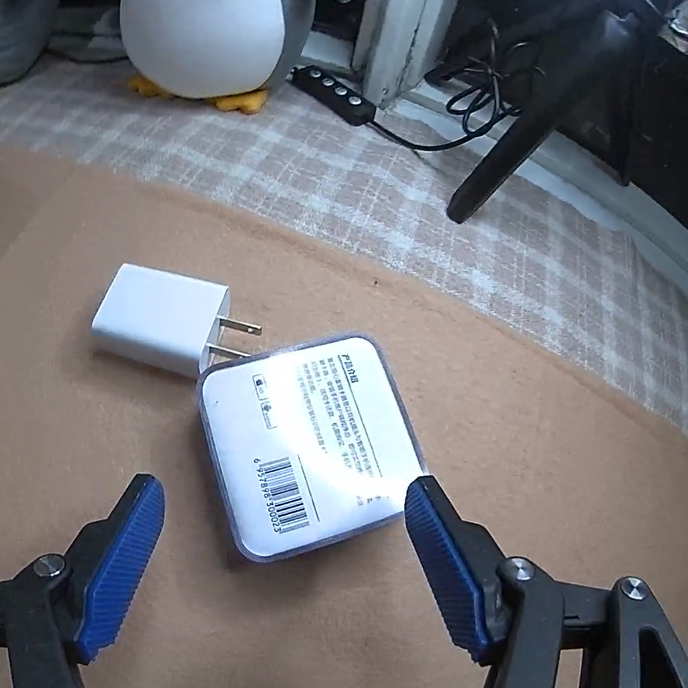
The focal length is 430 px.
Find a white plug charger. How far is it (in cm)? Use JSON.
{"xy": [161, 325], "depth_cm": 15.1}
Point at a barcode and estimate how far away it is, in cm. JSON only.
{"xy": [283, 495], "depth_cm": 12.8}
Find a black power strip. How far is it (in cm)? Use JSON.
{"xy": [337, 95], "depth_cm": 24.7}
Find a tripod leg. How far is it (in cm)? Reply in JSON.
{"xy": [508, 161], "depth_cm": 18.4}
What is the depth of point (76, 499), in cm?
14.5
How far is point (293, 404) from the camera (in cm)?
13.7
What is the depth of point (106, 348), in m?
0.16
